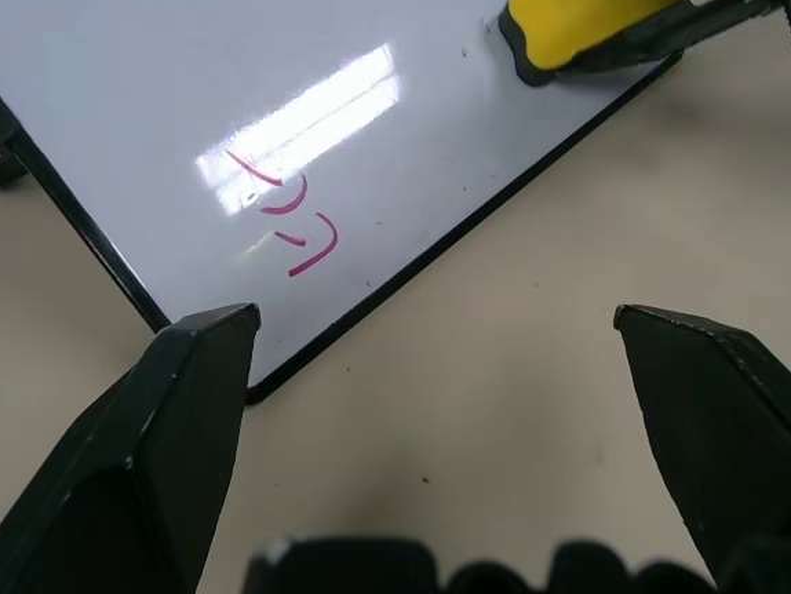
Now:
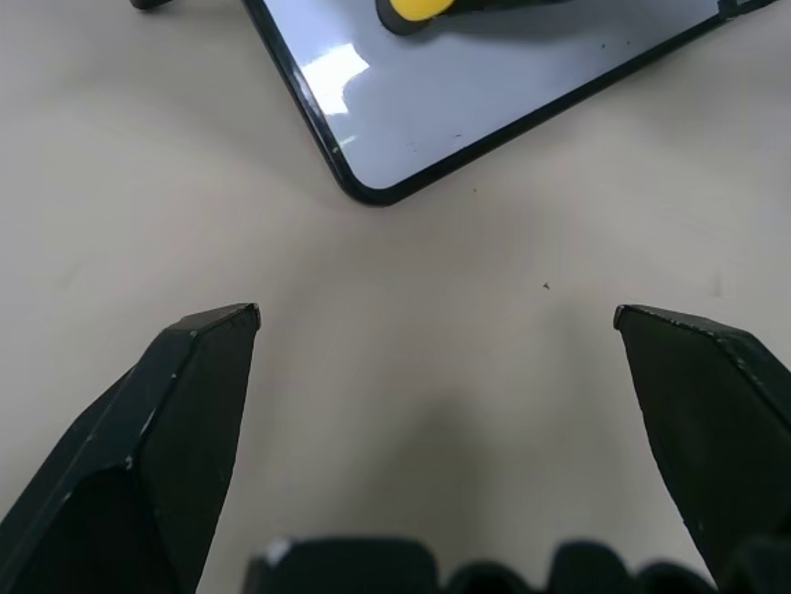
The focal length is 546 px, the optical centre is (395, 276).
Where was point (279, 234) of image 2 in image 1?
hidden
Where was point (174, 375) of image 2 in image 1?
on the gripper
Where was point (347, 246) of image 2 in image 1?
hidden
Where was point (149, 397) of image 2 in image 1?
on the gripper
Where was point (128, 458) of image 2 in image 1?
on the gripper
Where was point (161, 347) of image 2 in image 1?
on the gripper
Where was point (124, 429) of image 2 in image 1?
on the gripper
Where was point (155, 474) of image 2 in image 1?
on the gripper
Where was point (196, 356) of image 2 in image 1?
on the gripper
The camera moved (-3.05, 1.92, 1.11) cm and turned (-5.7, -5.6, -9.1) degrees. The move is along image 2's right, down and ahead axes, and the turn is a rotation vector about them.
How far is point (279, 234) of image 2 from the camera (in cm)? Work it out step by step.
Same point in image 1: hidden, so can't triangulate
Estimated depth ≈ 13.9 cm
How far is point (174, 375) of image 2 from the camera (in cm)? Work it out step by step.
Same point in image 1: it moves with the camera, so can't triangulate
Estimated depth ≈ 6.7 cm
